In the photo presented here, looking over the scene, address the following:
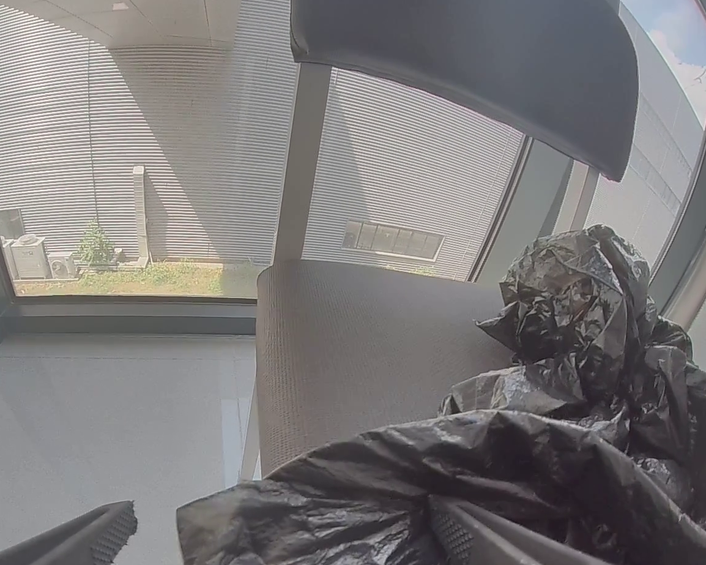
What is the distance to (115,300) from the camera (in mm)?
715

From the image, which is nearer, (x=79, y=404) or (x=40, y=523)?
(x=40, y=523)

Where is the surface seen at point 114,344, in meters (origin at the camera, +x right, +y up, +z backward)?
(-0.609, -0.140, -0.655)

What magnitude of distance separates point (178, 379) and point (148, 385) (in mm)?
75

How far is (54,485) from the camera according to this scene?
0.312 metres

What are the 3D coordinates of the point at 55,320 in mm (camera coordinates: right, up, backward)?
(-768, -64, -595)

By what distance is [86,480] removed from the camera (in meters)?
0.350

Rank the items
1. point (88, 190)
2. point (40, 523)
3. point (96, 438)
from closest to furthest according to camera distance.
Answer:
point (40, 523), point (96, 438), point (88, 190)

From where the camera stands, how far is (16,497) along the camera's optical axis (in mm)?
254

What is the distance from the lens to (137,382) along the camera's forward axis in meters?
0.583

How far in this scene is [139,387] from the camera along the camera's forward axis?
573 millimetres

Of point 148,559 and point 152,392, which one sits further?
point 152,392

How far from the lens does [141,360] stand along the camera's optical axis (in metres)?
0.644

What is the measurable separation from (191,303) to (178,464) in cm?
47.5

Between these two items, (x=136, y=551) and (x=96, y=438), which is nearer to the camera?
(x=136, y=551)

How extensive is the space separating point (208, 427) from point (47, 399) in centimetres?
38.9

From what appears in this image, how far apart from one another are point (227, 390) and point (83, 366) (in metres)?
0.376

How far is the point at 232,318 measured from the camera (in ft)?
2.663

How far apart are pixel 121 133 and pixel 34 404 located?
26.28 inches

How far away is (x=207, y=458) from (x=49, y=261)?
687 mm

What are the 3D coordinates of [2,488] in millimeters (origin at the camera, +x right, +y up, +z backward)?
(-603, -340, -251)

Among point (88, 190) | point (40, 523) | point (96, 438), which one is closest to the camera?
point (40, 523)

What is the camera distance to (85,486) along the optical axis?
342 millimetres
